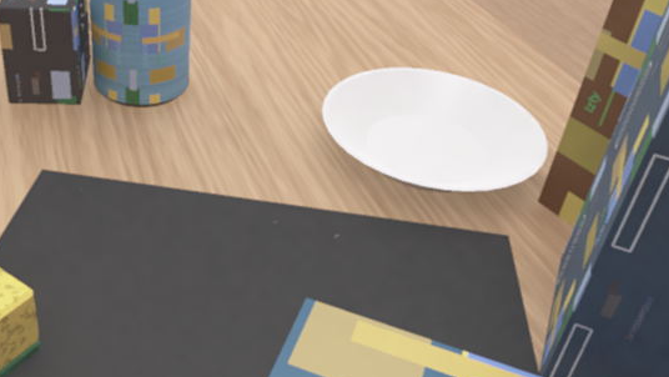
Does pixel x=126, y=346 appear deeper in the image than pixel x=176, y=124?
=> no
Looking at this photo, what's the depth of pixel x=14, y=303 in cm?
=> 29.7 cm
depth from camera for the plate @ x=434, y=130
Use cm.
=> 50.9 cm
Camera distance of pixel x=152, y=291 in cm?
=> 36.3 cm
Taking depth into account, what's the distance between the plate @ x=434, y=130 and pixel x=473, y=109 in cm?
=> 3.4 cm
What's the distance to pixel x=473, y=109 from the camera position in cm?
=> 52.2 cm
